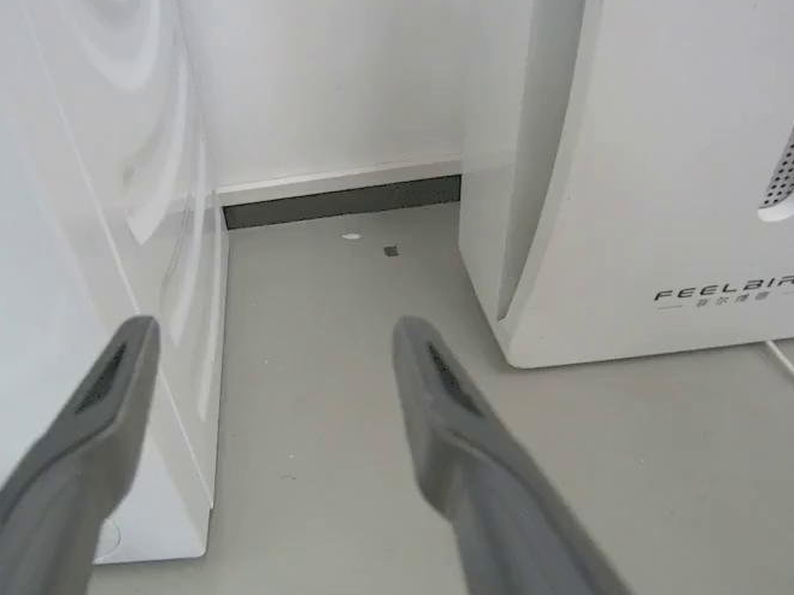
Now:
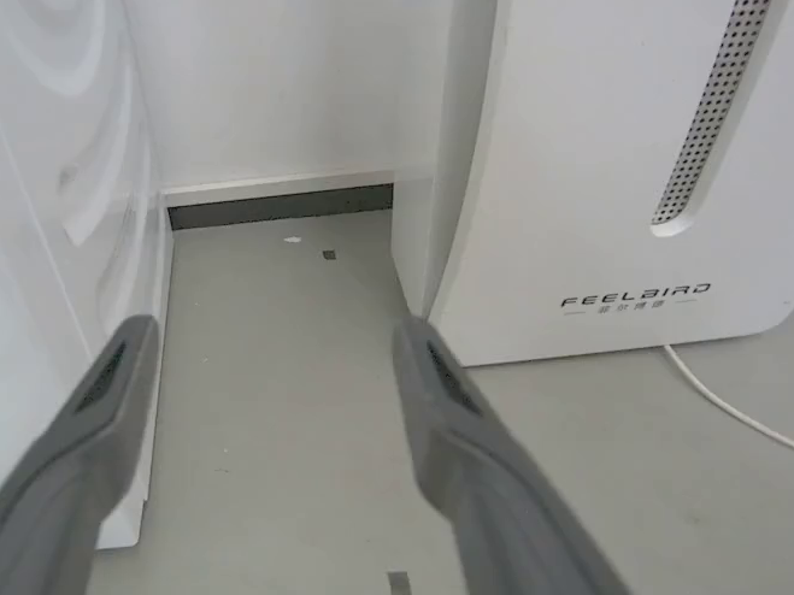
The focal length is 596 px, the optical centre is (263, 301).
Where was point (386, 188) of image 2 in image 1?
[452, 180]
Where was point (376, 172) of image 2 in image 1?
[440, 163]
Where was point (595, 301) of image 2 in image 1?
[693, 294]
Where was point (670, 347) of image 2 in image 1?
[773, 343]
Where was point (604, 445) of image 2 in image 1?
[703, 451]
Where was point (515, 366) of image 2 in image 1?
[601, 365]
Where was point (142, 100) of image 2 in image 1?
[197, 98]
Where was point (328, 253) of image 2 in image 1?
[389, 250]
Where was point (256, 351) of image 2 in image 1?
[318, 352]
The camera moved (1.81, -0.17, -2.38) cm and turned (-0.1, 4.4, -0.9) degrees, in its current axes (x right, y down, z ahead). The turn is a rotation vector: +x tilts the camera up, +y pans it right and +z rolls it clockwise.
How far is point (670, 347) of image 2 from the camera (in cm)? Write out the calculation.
Match in image 1: (773, 343)
Lens distortion: too large to triangulate
Depth ≈ 64.8 cm
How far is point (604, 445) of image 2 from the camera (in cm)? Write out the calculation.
Match in image 1: (703, 451)
Lens distortion: too large to triangulate
Depth ≈ 57.1 cm
